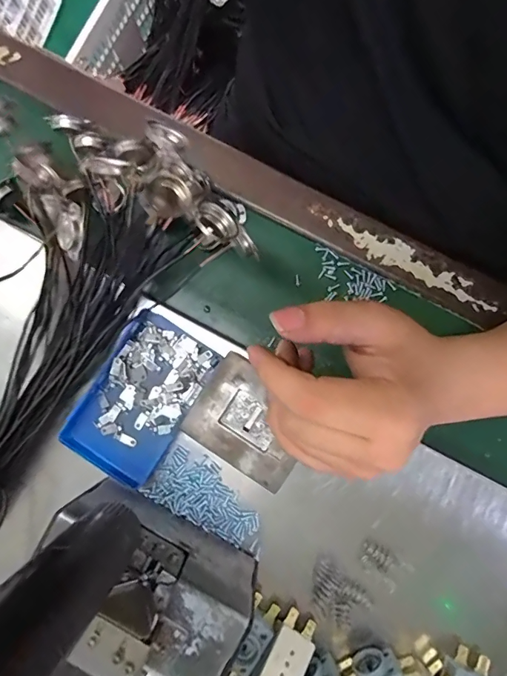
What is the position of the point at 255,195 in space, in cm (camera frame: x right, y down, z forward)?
(0.1, -11.4, 33.6)

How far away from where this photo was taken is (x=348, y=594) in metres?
0.29

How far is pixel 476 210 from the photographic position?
316 millimetres

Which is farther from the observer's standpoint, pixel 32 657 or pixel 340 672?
pixel 340 672

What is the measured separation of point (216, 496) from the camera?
0.30m

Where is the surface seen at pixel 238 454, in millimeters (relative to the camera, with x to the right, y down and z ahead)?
(-10, 78, 282)

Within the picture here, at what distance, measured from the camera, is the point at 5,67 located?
356mm

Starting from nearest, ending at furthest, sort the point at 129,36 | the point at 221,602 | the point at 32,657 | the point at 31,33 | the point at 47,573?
1. the point at 32,657
2. the point at 47,573
3. the point at 221,602
4. the point at 129,36
5. the point at 31,33

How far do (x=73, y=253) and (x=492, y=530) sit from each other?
0.35 meters

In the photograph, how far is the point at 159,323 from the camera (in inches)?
12.23

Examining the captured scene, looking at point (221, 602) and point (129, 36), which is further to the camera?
point (129, 36)

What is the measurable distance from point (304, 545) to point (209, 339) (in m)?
0.17

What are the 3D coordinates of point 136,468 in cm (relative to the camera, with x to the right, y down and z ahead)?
(-8.5, 9.5, 30.6)

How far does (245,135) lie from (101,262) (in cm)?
20.3

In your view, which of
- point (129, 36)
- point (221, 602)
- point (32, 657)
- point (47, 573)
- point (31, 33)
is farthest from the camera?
point (31, 33)

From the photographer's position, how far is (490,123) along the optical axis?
26.4 centimetres

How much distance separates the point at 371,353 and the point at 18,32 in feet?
4.63

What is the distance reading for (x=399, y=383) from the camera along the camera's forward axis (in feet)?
0.64

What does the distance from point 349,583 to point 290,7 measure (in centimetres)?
37.1

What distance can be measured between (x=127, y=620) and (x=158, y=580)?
0.078 feet

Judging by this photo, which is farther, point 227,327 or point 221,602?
point 227,327

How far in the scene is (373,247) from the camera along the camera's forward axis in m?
0.33

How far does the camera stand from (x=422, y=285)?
1.083 feet
